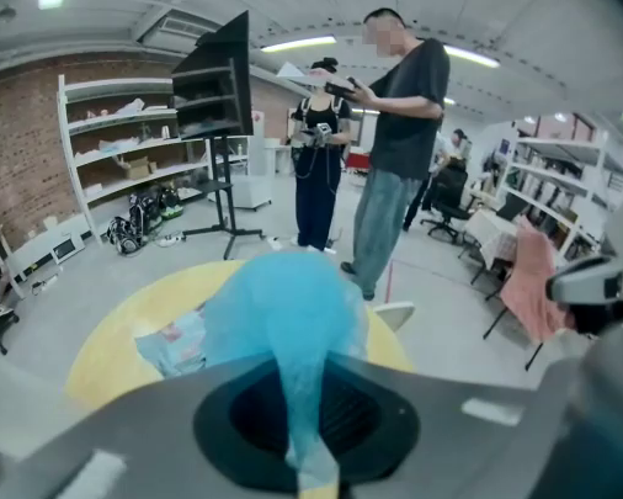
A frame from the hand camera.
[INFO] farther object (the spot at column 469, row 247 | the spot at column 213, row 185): The spot at column 469, row 247.
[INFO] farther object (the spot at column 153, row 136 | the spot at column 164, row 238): The spot at column 153, row 136.
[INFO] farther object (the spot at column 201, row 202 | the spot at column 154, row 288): The spot at column 201, row 202.
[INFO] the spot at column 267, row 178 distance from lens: 2.59 m.
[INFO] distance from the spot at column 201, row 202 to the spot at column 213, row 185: 1.60 m.
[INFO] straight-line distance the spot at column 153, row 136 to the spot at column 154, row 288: 3.05 m.
